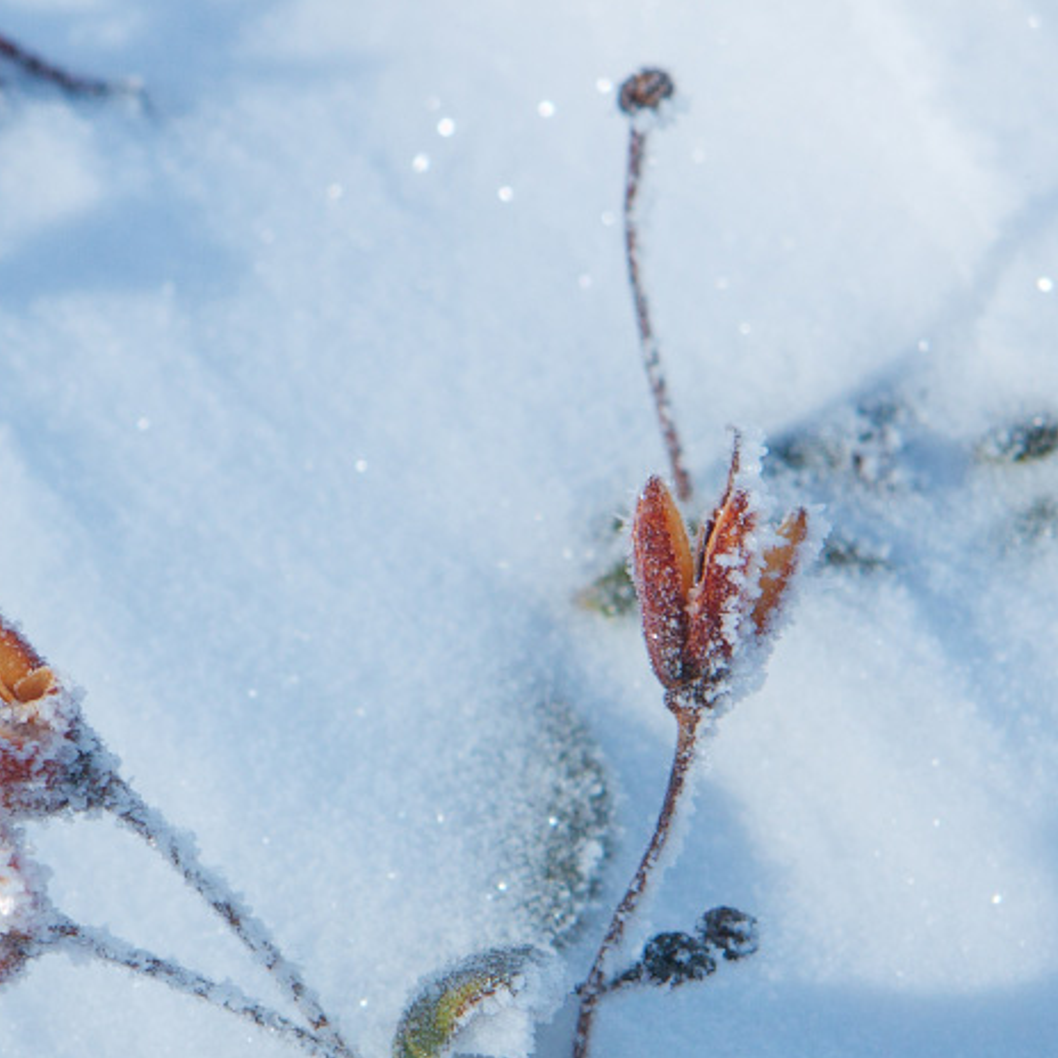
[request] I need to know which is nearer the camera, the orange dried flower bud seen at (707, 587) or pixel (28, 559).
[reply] the orange dried flower bud seen at (707, 587)
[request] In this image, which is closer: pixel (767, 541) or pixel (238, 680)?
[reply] pixel (767, 541)
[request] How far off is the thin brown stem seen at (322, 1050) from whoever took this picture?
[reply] 102 millimetres
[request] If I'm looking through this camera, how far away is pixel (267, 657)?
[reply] 130 millimetres
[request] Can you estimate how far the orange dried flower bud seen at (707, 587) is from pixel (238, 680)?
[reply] 41 millimetres
